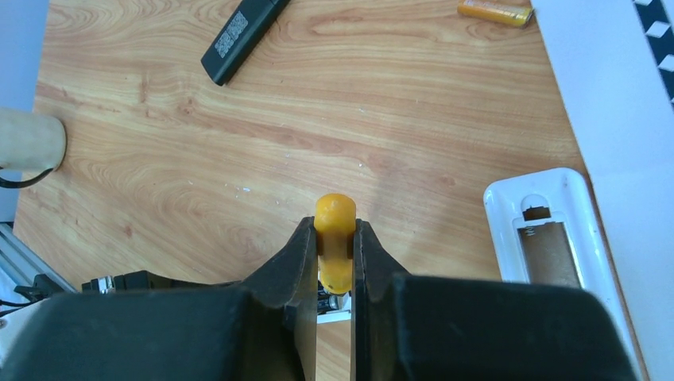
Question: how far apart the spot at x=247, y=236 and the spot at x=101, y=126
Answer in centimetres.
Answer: It's about 30.1 cm.

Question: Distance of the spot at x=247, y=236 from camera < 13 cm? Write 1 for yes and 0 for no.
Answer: 0

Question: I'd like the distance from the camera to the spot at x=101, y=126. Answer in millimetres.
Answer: About 450 mm.

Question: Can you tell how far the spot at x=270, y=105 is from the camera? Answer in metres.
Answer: Somewhere near 0.298 m.

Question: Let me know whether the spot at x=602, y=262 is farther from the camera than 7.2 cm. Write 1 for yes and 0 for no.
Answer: 1

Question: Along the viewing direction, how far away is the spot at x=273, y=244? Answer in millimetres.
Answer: Roughly 289 mm from the viewpoint.

